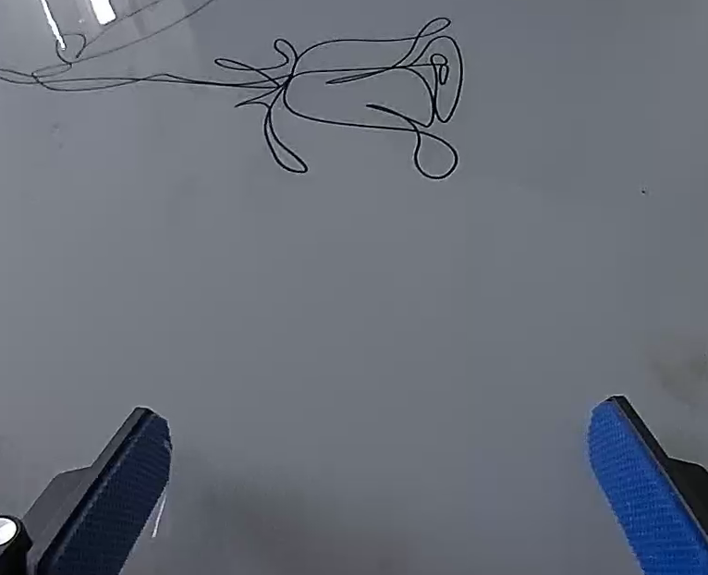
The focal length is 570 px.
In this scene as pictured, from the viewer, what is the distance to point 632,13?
0.717 feet

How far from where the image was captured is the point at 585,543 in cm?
10.5

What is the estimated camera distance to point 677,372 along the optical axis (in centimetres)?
12.4

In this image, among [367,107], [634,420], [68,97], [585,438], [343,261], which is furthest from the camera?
[68,97]

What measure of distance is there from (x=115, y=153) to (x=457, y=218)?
0.121 metres

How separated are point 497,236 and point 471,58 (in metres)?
0.088

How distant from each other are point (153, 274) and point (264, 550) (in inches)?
3.26

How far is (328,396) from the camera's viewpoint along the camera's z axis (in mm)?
131

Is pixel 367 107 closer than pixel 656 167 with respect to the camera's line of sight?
No

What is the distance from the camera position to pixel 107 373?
0.451 feet

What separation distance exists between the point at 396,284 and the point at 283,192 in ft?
0.155

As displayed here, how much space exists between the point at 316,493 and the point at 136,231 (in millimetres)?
97

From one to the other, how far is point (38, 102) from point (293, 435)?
7.52 inches

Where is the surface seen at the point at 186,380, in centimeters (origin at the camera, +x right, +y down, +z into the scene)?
(-4.2, 2.3, 13.5)

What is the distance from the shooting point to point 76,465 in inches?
4.86

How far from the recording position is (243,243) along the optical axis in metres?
0.158

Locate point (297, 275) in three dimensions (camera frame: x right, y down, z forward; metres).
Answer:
(-0.015, -0.003, 0.151)

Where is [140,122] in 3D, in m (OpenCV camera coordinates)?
(-0.080, -0.061, 0.195)

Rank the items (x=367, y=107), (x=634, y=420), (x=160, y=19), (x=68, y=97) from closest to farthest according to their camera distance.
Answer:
(x=634, y=420)
(x=367, y=107)
(x=68, y=97)
(x=160, y=19)

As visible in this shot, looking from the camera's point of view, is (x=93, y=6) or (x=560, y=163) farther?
(x=93, y=6)

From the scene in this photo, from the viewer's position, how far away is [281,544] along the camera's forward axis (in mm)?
112

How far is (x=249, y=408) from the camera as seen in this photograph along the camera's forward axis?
0.427 feet

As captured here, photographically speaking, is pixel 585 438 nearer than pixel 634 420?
No
